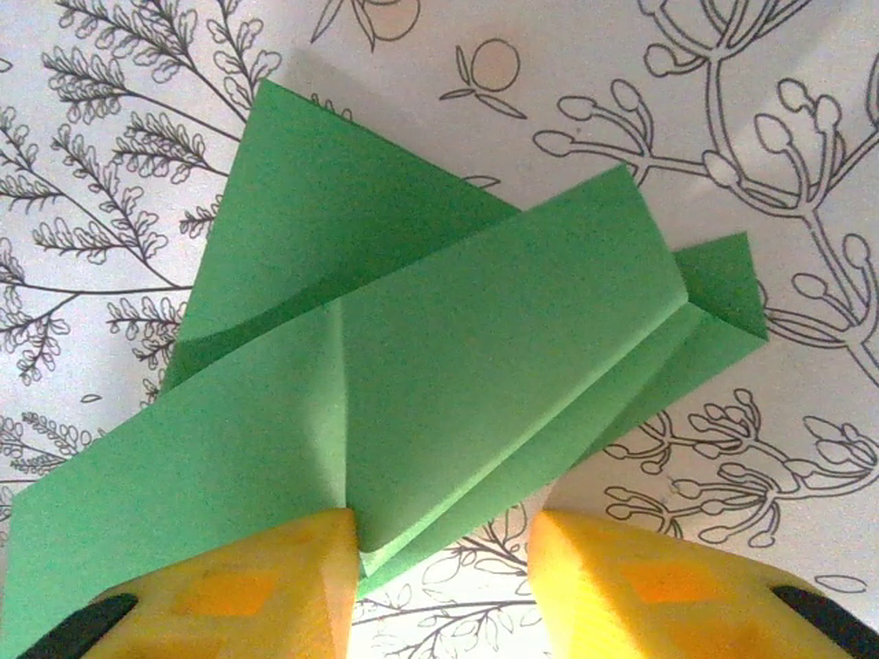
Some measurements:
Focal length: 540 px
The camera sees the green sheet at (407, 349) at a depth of 0.08m.
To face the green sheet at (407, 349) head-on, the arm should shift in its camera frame up.
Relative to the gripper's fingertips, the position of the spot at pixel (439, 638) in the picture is lower.
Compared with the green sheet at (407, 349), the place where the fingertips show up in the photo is lower.
